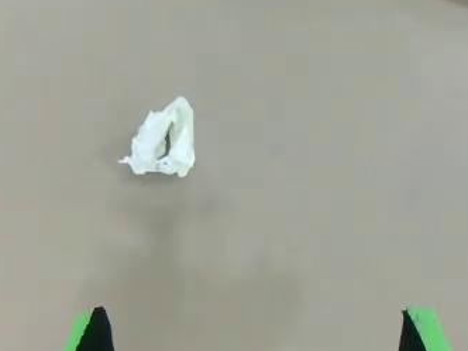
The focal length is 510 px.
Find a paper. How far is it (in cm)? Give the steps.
Pixel: (165, 138)
Opposite edges: (142, 125), (195, 157)
Size in the image = √((195 - 142)² + (157 - 125)²) = 62 px
True size ≈ 4.6 cm
Distance = focal length · true size / size in the image = 510 · 4.6 / 62 = 37.8 cm
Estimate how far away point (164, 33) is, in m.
0.416
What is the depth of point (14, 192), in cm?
37.4
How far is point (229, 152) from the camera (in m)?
0.413
